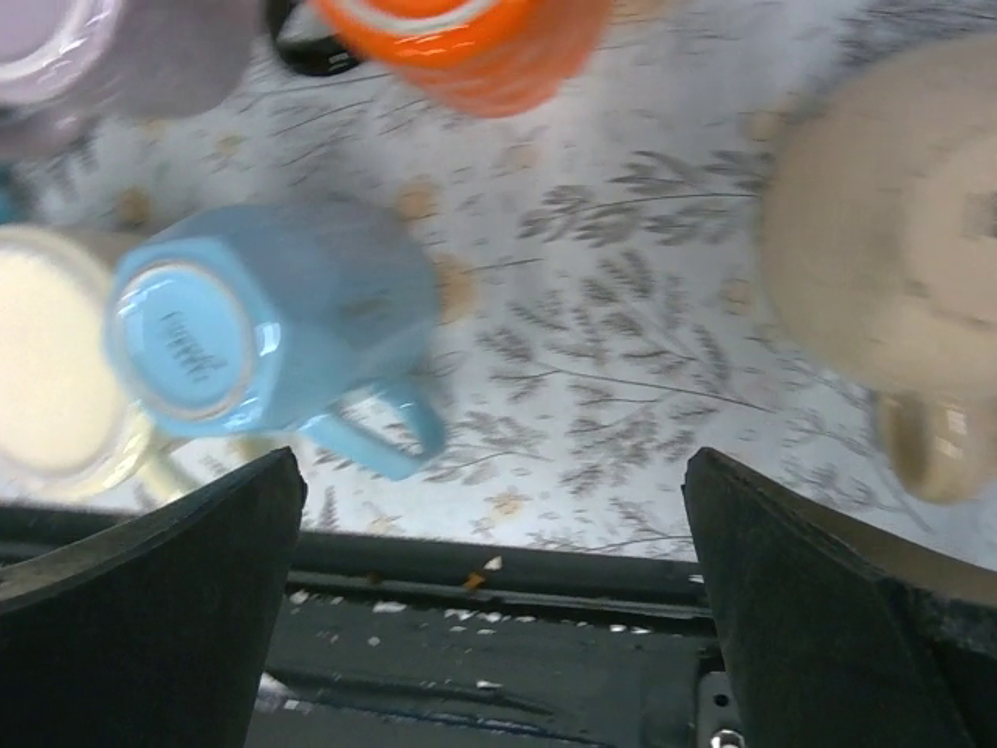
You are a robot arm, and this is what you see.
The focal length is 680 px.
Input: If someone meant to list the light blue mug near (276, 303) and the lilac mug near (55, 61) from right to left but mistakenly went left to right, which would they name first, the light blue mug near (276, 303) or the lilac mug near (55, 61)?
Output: the lilac mug
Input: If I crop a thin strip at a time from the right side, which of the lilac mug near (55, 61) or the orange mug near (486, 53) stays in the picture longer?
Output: the lilac mug
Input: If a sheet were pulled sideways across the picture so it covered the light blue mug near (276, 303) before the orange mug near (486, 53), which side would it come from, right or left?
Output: left
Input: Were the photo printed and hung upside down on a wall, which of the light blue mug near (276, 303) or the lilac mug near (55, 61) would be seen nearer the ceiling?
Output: the light blue mug
